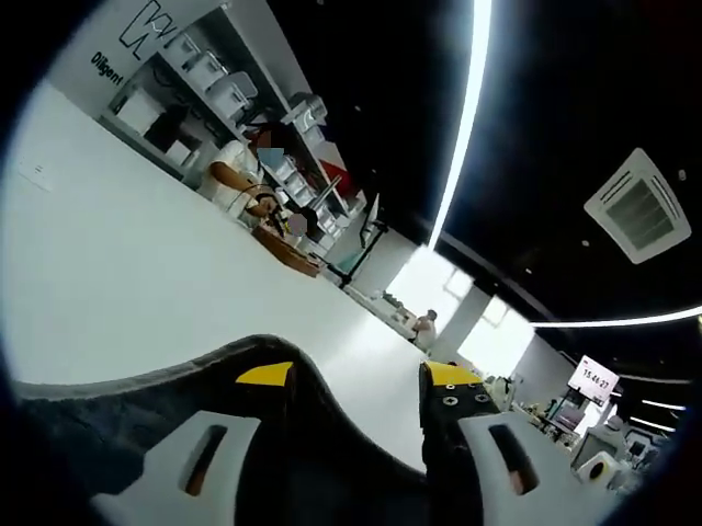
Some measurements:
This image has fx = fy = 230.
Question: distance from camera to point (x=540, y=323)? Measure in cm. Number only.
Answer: 430.9

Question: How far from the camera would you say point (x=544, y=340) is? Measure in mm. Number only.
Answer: 4642

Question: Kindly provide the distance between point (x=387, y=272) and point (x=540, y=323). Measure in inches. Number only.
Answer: 167.0

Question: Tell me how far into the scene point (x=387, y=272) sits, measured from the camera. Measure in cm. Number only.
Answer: 522.6

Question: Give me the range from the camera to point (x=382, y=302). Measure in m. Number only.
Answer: 3.133

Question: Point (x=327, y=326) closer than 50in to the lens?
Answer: Yes.

